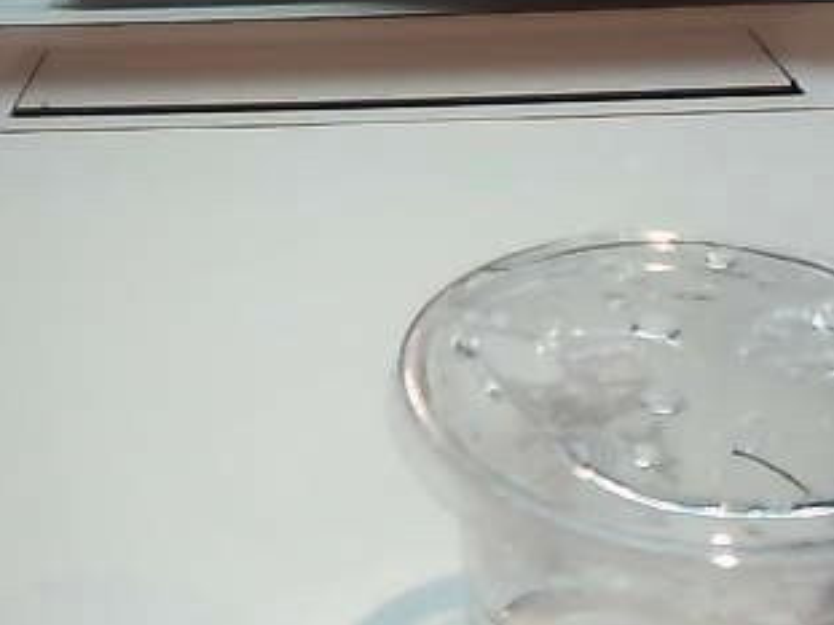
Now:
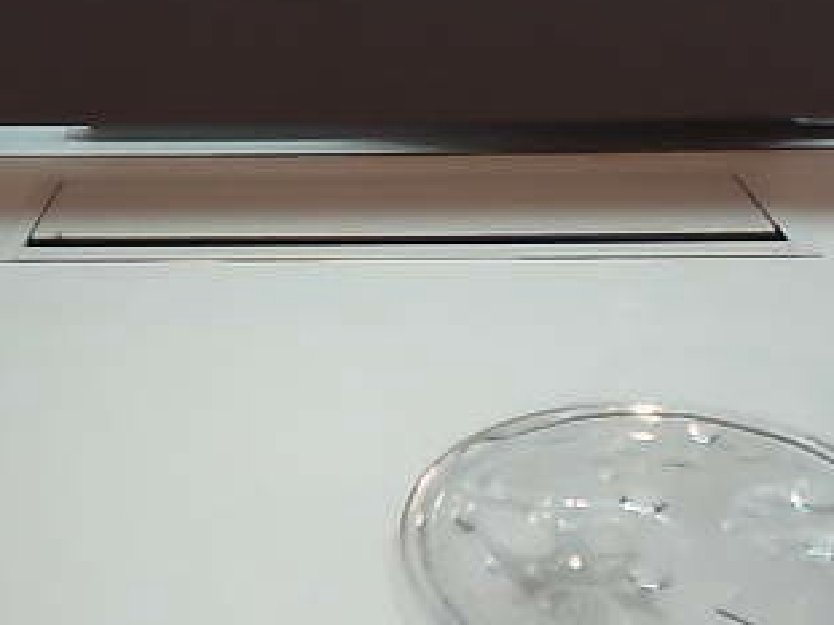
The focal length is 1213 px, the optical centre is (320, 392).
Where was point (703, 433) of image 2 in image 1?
[721, 259]
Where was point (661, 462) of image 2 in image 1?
[674, 290]
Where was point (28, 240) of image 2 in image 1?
[13, 110]
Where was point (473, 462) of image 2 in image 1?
[475, 293]
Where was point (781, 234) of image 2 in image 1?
[797, 88]
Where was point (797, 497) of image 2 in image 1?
[820, 320]
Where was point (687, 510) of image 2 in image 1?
[703, 337]
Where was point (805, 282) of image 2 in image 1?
[822, 136]
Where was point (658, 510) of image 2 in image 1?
[671, 338]
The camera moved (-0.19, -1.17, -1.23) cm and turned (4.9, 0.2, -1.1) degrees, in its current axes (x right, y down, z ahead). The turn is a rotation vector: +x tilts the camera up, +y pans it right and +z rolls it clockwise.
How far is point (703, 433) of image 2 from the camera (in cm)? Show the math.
In image 1: (721, 259)
Lens distortion: small
Without the rotation = (721, 259) rotated by (-4.9, -0.2, 1.1) degrees = (716, 371)
Parallax in y = 371 - 433 = -62 px
Pixels from centre = 371 - 392 = -21 px
Depth = (focal length * move down - pixels from centre * move ahead) / parallax = (1213 * (-1.17) - (-21) * (-1.23)) / (-62) = (-1419.21 - 25.83) / (-62) = -1445.04 / (-62) = 23.3 cm
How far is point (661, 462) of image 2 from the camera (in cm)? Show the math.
In image 1: (674, 290)
Lens distortion: small
Without the rotation = (674, 290) rotated by (-4.9, -0.2, 1.1) degrees = (669, 401)
Parallax in y = 401 - 462 = -61 px
Pixels from centre = 401 - 392 = 9 px
Depth = (focal length * move down - pixels from centre * move ahead) / parallax = (1213 * (-1.17) - 9 * (-1.23)) / (-61) = (-1419.21 - (-11.07)) / (-61) = -1408.14 / (-61) = 23.1 cm
